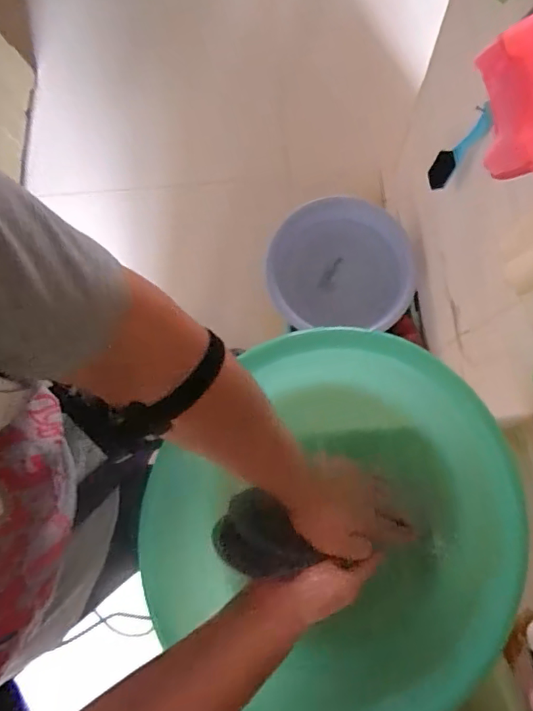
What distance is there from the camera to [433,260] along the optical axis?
96.3 centimetres

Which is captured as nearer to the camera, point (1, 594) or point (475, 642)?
point (1, 594)

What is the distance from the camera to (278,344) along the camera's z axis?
502 millimetres

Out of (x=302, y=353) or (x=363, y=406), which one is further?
(x=363, y=406)

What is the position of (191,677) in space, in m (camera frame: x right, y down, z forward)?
(-0.047, 0.226, 0.415)

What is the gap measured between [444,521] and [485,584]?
6.6cm

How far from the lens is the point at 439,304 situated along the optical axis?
99.1 cm

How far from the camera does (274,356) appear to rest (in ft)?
1.674

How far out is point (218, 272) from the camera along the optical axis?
5.593 ft

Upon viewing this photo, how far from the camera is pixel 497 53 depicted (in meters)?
0.320

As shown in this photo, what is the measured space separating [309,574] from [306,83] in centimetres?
115.9

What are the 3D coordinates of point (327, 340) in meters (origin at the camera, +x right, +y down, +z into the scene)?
(0.067, -0.019, 0.501)

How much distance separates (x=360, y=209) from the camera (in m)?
1.025

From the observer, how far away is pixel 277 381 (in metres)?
0.561

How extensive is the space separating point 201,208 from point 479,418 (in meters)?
1.283

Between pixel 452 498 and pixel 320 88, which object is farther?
pixel 320 88

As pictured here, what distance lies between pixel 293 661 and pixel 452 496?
0.221m

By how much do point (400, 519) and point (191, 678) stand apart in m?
0.255

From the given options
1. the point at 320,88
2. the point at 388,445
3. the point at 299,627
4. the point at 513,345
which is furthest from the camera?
the point at 320,88

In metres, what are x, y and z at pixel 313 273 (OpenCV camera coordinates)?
(0.116, -0.199, 1.113)

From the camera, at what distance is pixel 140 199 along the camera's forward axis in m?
1.587

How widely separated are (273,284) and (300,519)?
0.728m

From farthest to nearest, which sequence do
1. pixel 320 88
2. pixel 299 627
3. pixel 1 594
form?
pixel 320 88, pixel 299 627, pixel 1 594
